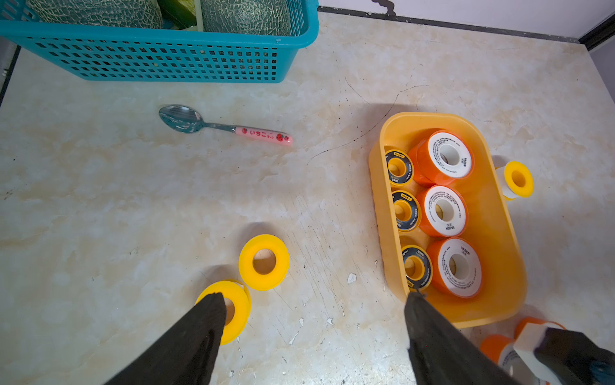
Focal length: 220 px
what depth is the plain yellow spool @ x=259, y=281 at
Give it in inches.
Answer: 9.3in or so.
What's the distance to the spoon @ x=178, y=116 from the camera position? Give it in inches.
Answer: Looks like 11.0in.
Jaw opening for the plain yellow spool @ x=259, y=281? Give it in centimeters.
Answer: I'd estimate 5.6cm.
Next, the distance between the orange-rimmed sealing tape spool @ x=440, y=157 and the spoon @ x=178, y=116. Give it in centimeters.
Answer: approx 36.7cm
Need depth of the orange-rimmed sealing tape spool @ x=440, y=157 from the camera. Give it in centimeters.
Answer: That's 31.3cm.
